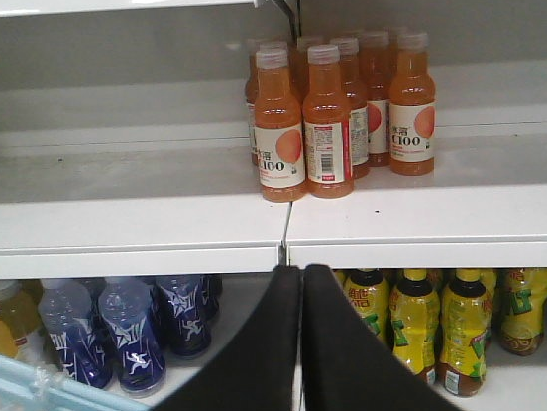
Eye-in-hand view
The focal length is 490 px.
fingertip offset to the basket (cm): left 15.5, down 17.1, forward 13.8
